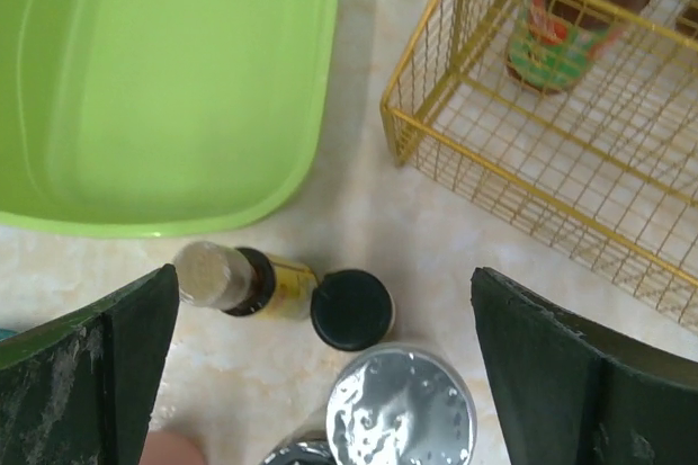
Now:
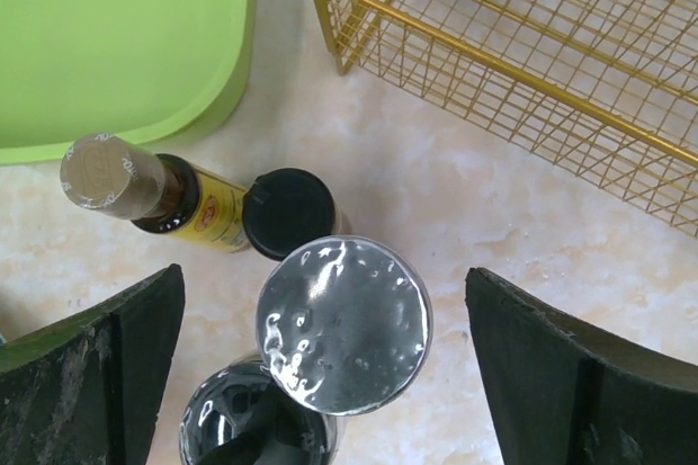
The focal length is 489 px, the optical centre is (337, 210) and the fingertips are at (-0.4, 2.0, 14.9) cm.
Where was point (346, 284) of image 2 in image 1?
[406, 392]
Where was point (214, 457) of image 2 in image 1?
out of view
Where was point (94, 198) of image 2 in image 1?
[197, 297]
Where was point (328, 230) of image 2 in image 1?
[385, 327]
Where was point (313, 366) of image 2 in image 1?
[374, 460]
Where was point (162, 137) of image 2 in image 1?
[240, 226]
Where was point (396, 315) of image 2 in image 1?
[447, 423]
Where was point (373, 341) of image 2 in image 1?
[425, 444]
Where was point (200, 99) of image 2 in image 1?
[276, 196]
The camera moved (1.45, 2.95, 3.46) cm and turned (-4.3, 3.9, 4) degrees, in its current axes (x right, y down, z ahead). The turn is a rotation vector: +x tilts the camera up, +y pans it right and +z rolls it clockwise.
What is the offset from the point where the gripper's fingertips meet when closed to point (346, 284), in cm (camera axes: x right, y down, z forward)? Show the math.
In image 1: (406, 392)
Lens distortion: small
With the camera's turn undone = (406, 392) rotated by (4.3, -3.9, -4) degrees = (382, 346)
Disparity in y = 346 − 284 = 62 px
Pixels from centre = 346 − 210 = 136 px
Depth = (focal length × move down − pixels from centre × move ahead) ÷ disparity = (489 × 2.95 − 136 × 3.46) ÷ 62 = (1442.55 − 470.56) ÷ 62 = 971.99 ÷ 62 = 15.7 cm
Right of the camera = (x − centre x) × depth ÷ focal length = (346 − 337) × 15.7 ÷ 489 = 0.3 cm
Down from the camera = (y − centre y) × depth ÷ focal length = (284 − 210) × 15.7 ÷ 489 = 2.4 cm
Offset = (right, down, depth) − fingertips = (0.3, 2.4, 15.7) − (-0.4, 2.0, 14.9) = (0.7, 0.4, 0.8) cm
Is that point where the fingertips would close? yes
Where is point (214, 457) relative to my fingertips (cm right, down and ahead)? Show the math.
In image 1: out of view, so can't triangulate
Depth by eye ≈ 16.9 cm
Right of the camera = (x − centre x) × depth ÷ focal length = (214 − 337) × 16.9 ÷ 489 = -4.3 cm
Down from the camera = (y − centre y) × depth ÷ focal length = (457 − 210) × 16.9 ÷ 489 = 8.5 cm
Offset = (right, down, depth) − fingertips = (-4.3, 8.5, 16.9) − (-0.4, 2.0, 14.9) = (-3.9, 6.5, 2.0) cm
Is that point where the fingertips would close? no
